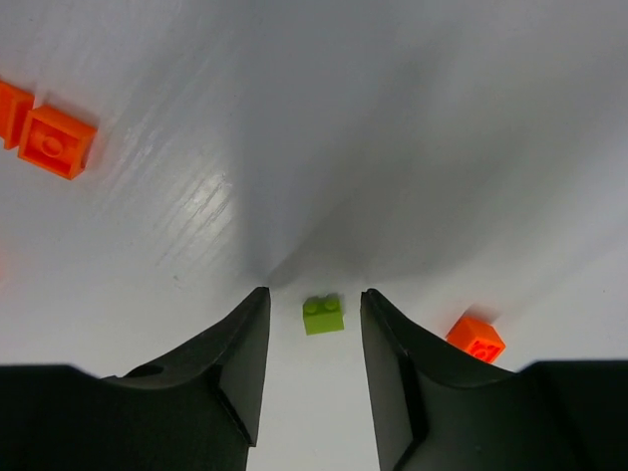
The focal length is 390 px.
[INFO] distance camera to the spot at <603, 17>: 4.5 in
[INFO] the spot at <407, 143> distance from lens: 5.1 in
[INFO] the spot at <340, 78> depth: 4.6 in
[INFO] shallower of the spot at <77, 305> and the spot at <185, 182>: the spot at <185, 182>
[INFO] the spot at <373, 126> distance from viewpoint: 4.9 in
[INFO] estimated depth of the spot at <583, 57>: 4.7 in
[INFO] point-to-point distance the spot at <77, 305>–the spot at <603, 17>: 8.0 in
